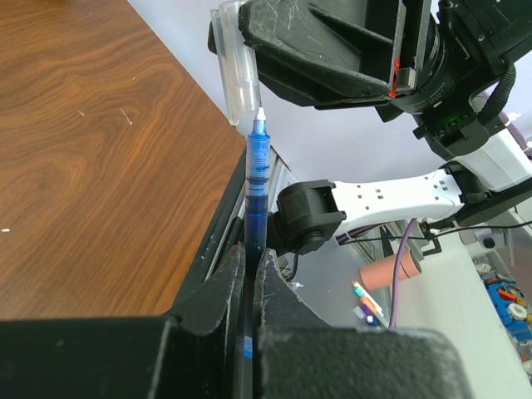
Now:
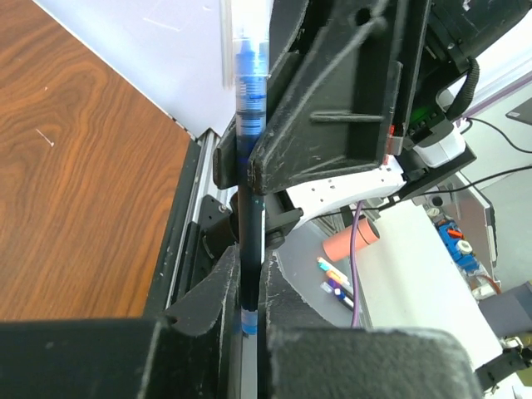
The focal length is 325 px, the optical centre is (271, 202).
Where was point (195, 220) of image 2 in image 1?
[240, 216]
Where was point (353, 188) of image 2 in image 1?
[403, 201]
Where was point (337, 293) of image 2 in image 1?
[370, 320]
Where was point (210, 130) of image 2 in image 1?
hidden
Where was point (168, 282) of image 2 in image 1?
[207, 265]
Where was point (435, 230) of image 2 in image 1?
[485, 288]
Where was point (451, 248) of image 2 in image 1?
[501, 310]
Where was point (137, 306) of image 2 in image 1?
[177, 277]
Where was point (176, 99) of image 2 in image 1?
hidden
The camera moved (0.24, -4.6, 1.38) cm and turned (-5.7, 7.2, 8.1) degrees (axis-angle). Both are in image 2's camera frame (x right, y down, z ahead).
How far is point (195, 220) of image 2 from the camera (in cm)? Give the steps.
Same point in image 1: (240, 216)
Lens distortion: small
Corrected for the turn = (240, 216) rotated by (5.7, -7.2, -8.1) degrees = (198, 191)
Shift in y = 191 - 220 = -29 px
Pixels from centre = 191 - 202 = -11 px
Depth = (focal length × move down - pixels from centre × move ahead) / shift = (325 × (-4.6) - (-11) × 1.38) / (-29) = (-1495 - (-15.18)) / (-29) = -1479.82 / (-29) = 51.0 cm
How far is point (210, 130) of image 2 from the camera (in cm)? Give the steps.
Same point in image 1: hidden, so can't triangulate
Estimated depth ≈ 68.9 cm
